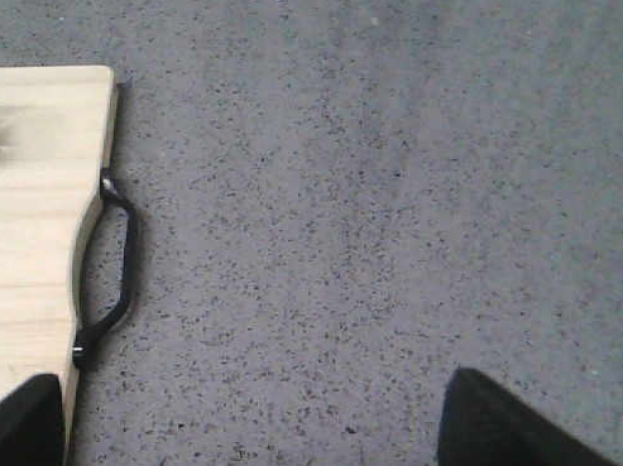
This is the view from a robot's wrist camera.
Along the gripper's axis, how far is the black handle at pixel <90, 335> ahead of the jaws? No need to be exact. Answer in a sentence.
The gripper's remaining advance to be level with the black handle at pixel <90, 335> is 15 centimetres.

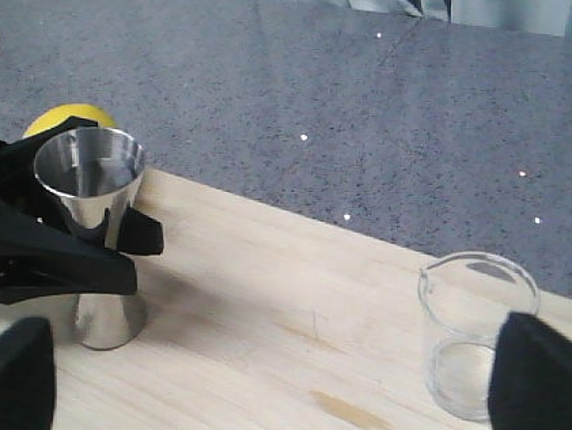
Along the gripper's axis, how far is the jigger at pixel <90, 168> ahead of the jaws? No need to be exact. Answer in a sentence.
The gripper's remaining advance to be level with the jigger at pixel <90, 168> is 19 centimetres.

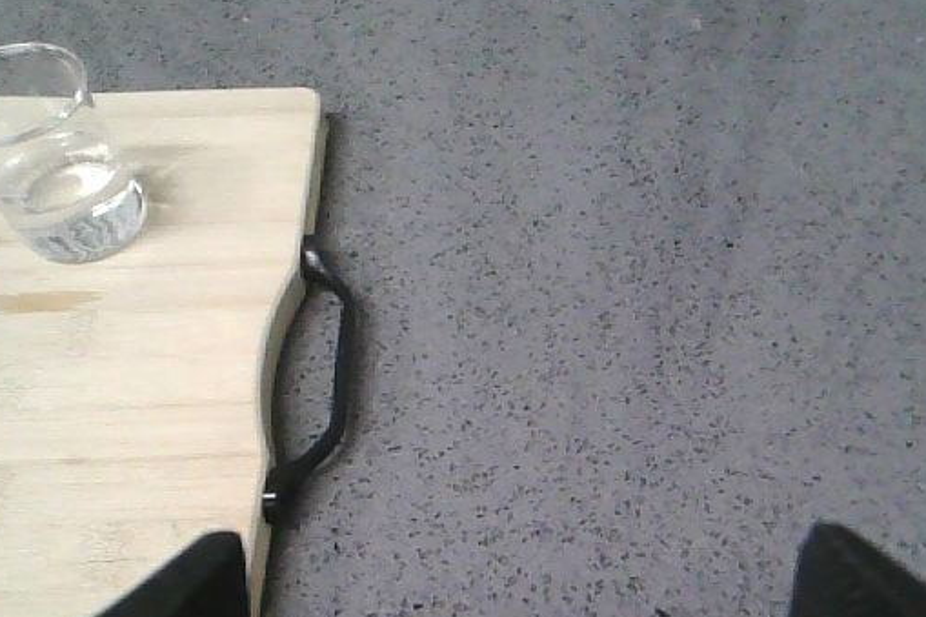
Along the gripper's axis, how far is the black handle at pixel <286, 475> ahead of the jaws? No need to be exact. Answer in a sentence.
The gripper's remaining advance to be level with the black handle at pixel <286, 475> is 15 centimetres.

